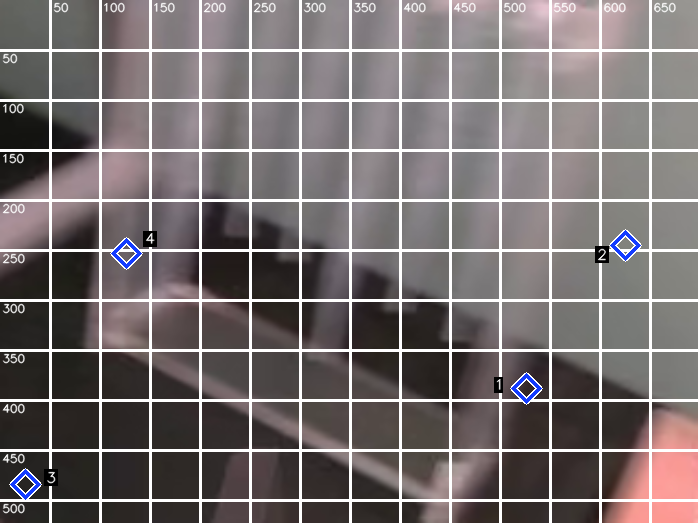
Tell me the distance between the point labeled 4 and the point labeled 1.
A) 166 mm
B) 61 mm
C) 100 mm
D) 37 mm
A) 166 mm
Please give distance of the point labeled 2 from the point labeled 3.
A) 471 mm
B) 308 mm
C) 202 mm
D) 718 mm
A) 471 mm
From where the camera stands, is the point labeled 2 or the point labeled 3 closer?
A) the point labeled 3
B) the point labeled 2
A) the point labeled 3
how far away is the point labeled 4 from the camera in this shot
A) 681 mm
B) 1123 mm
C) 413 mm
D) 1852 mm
C) 413 mm
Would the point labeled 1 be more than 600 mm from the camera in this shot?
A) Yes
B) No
B) No
